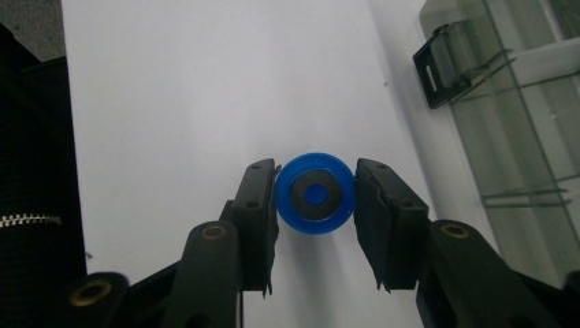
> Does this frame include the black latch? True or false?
true
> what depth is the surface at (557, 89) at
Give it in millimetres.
around 138 millimetres
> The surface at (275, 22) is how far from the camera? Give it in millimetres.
around 149 millimetres
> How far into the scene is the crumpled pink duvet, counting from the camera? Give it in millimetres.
no crumpled pink duvet visible
